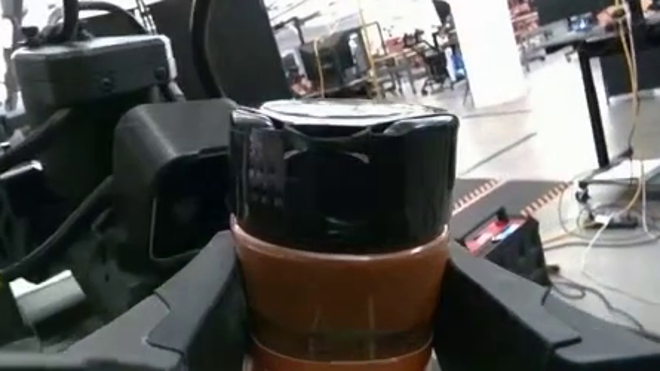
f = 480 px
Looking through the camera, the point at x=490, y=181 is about 3767 mm away.
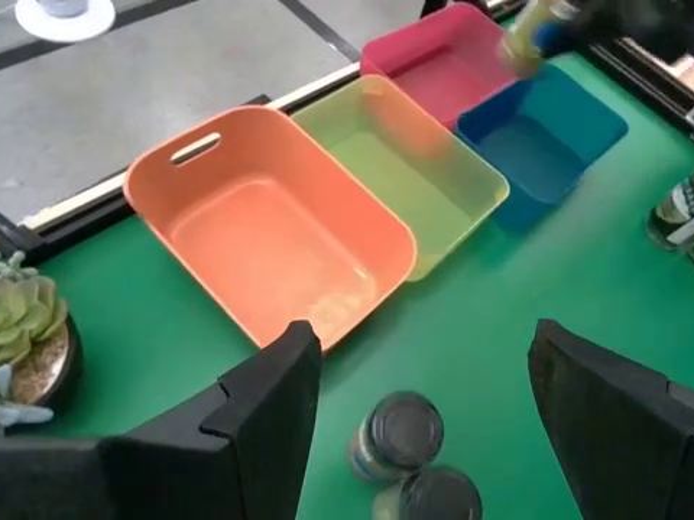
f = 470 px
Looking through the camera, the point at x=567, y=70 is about 634 mm away.
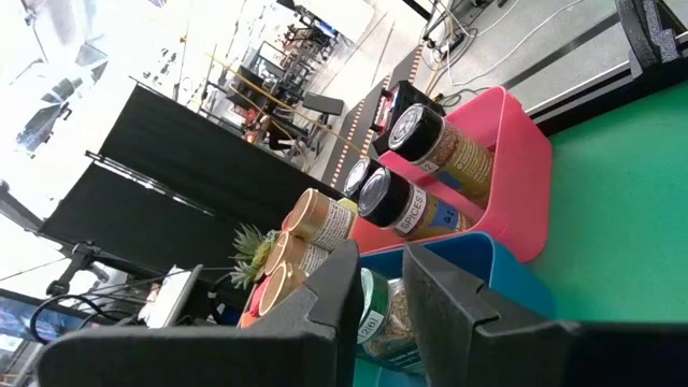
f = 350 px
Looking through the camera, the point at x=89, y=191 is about 2021 mm away.
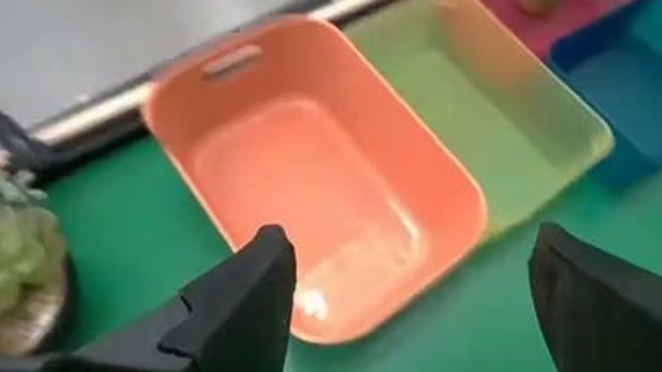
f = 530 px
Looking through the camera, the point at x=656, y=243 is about 405 mm away.
